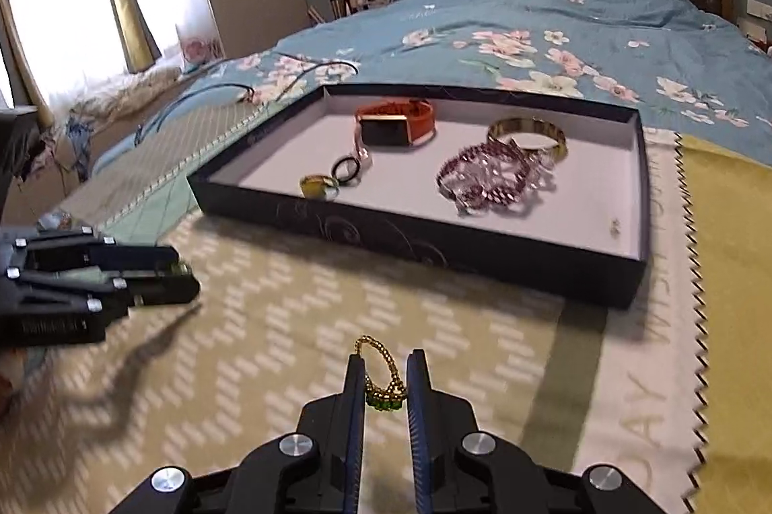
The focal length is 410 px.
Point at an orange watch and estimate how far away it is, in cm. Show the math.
Location: (393, 122)
Opposite edges: (358, 124), (434, 122)
Size in pixels = √((434 - 358)² + (124 - 122)²) = 76 px
Physical size ≈ 6.0 cm
Distance = focal length × physical size / size in pixels = 410 × 6.0 / 76 = 32.4 cm
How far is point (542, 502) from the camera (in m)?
0.056
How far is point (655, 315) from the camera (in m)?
0.162
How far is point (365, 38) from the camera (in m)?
1.067
